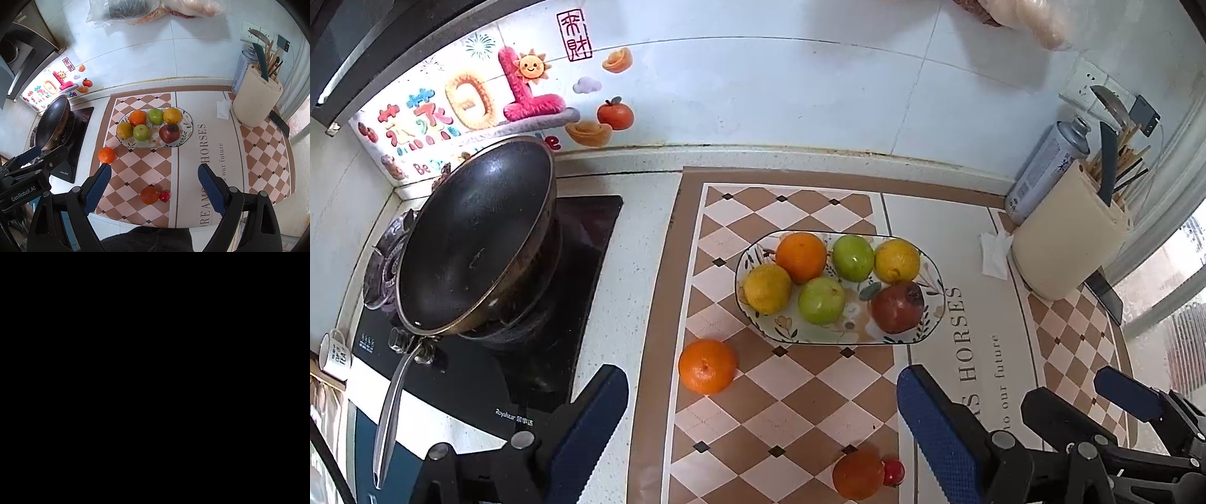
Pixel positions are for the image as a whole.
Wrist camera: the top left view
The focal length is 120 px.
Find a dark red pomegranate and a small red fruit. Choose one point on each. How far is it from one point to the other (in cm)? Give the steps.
Dark red pomegranate: at (168, 133), depth ≈ 35.1 cm
Small red fruit: at (164, 196), depth ≈ 30.8 cm
Gap in the image plane ≈ 18.1 cm
Depth gap = 35.1 - 30.8 = 4.3 cm
Total distance = √(gap in the image plane² + depth gap²) = √(18.1² + 4.3²) = 18.6 cm
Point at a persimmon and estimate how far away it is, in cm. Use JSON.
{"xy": [149, 195], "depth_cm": 29.5}
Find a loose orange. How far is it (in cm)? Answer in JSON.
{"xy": [106, 155], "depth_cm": 38.2}
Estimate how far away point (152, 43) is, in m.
0.348
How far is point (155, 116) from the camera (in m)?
0.405
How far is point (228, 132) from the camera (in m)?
0.378
